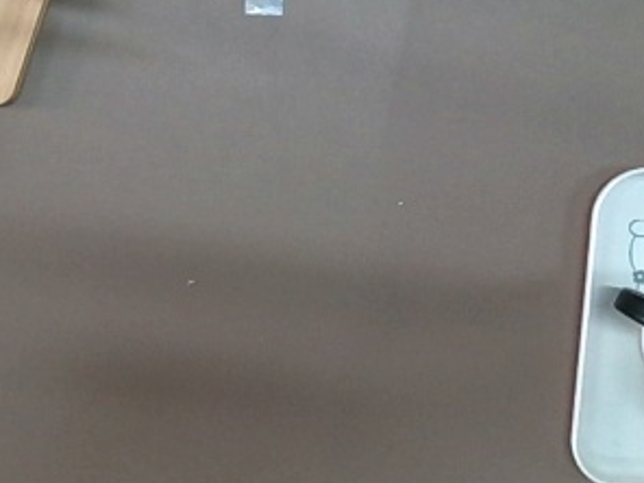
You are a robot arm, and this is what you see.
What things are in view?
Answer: Pale tray, black-ended object, wooden item, small shiny piece, tiny white specks
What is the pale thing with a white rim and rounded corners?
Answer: It looks like a shallow tray.
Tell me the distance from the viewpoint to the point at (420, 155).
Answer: 550mm
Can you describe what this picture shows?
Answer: A mostly bare brownish-grey surface is seen with part of a pale tray at the right edge, a wooden item in the top left corner and a small shiny piece at the top.
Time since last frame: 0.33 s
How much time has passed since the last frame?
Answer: It has been 0.33 s since the last frame.
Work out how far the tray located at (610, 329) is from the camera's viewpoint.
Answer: 579mm
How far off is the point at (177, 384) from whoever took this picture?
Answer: 560mm
